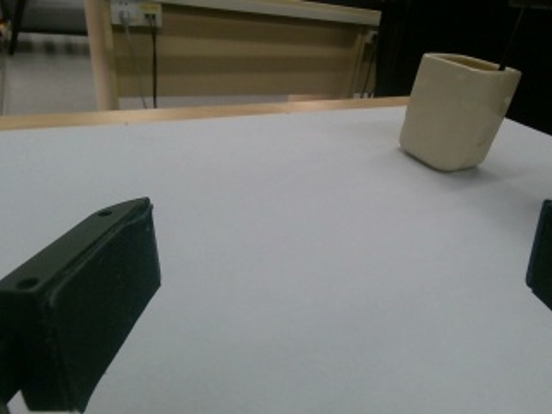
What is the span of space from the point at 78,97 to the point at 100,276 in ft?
8.860

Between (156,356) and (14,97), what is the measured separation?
265.5 cm

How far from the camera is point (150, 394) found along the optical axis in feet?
0.533

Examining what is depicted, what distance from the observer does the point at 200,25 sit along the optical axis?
1484mm

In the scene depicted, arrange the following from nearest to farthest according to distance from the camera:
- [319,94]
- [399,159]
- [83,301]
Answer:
1. [83,301]
2. [399,159]
3. [319,94]

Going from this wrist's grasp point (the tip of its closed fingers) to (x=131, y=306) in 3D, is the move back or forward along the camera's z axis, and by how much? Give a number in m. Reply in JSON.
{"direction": "back", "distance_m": 0.030}

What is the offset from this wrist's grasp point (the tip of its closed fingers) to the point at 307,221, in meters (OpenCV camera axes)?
(0.006, 0.005, 0.171)

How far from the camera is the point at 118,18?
1364 millimetres

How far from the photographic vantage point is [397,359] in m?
0.187

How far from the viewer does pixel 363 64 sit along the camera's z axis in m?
1.873

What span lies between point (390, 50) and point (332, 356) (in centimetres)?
157.6

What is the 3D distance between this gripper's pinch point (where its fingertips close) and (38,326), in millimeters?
77

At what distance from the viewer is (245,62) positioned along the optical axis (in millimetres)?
1644

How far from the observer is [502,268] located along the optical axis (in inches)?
10.16

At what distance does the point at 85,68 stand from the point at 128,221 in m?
3.341

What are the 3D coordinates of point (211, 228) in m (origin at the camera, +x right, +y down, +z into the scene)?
(-0.044, 0.015, 0.262)

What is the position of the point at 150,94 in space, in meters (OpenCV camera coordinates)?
(-0.499, -0.455, 1.534)

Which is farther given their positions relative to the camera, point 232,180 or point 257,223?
point 232,180

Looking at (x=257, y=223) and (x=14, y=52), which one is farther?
(x=14, y=52)

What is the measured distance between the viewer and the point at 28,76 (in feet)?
8.592

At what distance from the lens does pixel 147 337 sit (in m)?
0.185

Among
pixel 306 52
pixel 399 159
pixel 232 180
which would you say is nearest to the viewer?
pixel 232 180

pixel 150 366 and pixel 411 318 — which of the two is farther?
pixel 411 318

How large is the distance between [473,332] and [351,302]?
0.071m

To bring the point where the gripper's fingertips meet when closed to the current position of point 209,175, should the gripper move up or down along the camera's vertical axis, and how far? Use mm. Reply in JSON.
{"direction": "up", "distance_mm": 34}

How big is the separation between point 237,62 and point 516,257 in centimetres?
155.0

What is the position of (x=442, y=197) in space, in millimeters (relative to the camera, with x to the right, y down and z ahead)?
(156, -9, 339)
